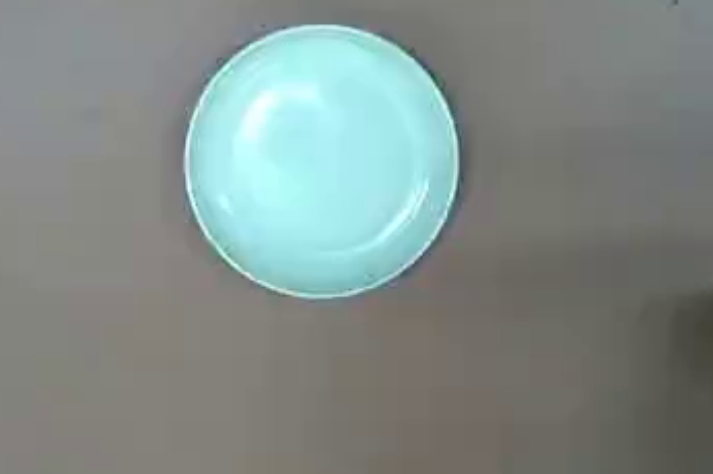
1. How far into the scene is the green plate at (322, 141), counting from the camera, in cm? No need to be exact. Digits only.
59
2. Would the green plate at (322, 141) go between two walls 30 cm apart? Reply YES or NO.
YES.
